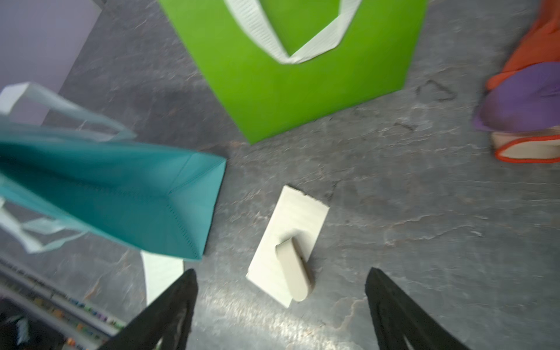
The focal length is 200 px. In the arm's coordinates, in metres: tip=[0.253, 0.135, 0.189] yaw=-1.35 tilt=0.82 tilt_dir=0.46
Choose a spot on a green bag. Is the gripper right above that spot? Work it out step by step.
Green bag: pixel (273, 94)
Going straight down, the gripper lands at: (316, 257)
Offset right in the image ~ -0.037 m
Offset up in the image ~ 0.181 m
Image right, in the arm's axes = (cos(yaw), sin(yaw)) = (cos(-1.35), sin(-1.35)) = (0.219, -0.976)
Image up, in the arm's axes = (-sin(yaw), cos(yaw)) = (0.976, 0.219)
Move = offset right * image right + offset up * image up = -0.037 * (0.219, -0.976) + 0.181 * (0.976, 0.219) = (0.169, 0.076) m
Goal = tip + move = (0.253, 0.135) + (0.169, 0.076) = (0.422, 0.211) m
Distance to move = sqrt(0.169**2 + 0.076**2) = 0.185 m
Lined up (within 0.02 m)? 0.185 >= 0.02, so no
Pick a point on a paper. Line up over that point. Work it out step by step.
Paper: pixel (298, 216)
Going straight down, the gripper lands at: (316, 257)
Offset right in the image ~ -0.024 m
Offset up in the image ~ 0.050 m
Image right, in the arm's axes = (cos(yaw), sin(yaw)) = (cos(-1.35), sin(-1.35)) = (0.219, -0.976)
Image up, in the arm's axes = (-sin(yaw), cos(yaw)) = (0.976, 0.219)
Move = offset right * image right + offset up * image up = -0.024 * (0.219, -0.976) + 0.050 * (0.976, 0.219) = (0.044, 0.034) m
Goal = tip + move = (0.253, 0.135) + (0.044, 0.034) = (0.297, 0.169) m
Distance to move = sqrt(0.044**2 + 0.034**2) = 0.056 m
Already lined up (within 0.02 m)? 0.056 >= 0.02, so no
